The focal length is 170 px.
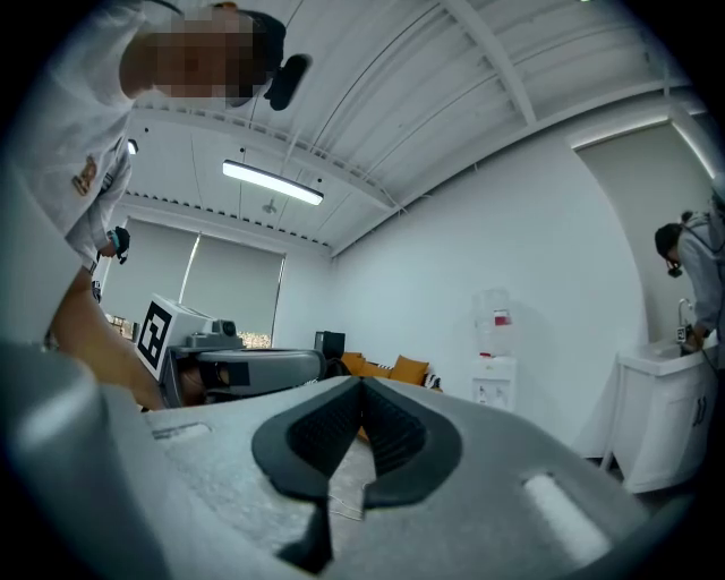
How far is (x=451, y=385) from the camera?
135.8 centimetres

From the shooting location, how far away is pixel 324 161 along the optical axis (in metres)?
1.74

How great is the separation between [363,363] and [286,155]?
2.70 m

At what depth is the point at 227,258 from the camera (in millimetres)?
2752

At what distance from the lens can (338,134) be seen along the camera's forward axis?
1.44 metres

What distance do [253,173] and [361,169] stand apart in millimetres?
1283

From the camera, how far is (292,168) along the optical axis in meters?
1.84

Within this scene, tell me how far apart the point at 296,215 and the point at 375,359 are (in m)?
2.71

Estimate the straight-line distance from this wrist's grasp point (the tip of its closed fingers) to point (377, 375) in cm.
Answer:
202.2

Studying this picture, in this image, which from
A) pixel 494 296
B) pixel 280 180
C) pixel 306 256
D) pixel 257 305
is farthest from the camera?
pixel 306 256

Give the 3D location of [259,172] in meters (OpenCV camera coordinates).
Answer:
(-1.101, -1.262, 1.450)

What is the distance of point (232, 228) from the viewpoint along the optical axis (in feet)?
8.78

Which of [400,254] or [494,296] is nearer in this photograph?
[494,296]

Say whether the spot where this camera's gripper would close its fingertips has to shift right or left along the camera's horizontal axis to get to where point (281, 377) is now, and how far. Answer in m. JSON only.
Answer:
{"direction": "left", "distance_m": 0.061}

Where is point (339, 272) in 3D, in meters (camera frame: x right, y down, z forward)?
(-0.508, -0.390, 3.593)

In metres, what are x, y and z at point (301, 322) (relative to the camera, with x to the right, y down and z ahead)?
(-1.223, 0.629, 3.277)

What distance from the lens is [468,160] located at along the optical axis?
1388 mm

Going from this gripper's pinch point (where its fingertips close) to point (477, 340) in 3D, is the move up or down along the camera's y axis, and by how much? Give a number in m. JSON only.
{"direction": "down", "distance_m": 0.306}

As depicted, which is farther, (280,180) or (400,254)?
(400,254)

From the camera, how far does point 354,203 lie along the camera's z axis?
2.50m

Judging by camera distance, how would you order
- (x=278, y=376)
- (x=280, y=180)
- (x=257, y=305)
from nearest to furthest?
(x=278, y=376) → (x=280, y=180) → (x=257, y=305)

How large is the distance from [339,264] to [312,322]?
53.26 inches

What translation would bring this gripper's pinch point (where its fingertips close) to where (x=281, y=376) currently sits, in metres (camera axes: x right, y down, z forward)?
(-0.061, 0.018, 0.019)

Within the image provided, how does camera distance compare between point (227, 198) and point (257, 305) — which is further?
point (257, 305)

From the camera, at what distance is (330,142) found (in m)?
1.53

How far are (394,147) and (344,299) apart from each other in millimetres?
2489

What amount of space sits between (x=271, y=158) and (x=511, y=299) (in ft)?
9.64
